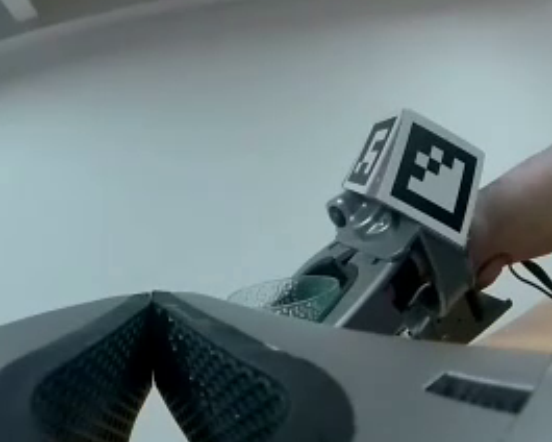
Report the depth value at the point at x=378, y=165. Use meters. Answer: approx. 0.225 m
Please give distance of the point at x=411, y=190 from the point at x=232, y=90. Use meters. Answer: approx. 1.214 m
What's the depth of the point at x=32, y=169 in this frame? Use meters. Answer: approx. 1.089 m
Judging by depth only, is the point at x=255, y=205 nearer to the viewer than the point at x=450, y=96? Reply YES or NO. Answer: YES
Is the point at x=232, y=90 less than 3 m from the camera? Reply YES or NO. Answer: YES
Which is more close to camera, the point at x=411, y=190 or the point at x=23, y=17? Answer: the point at x=411, y=190
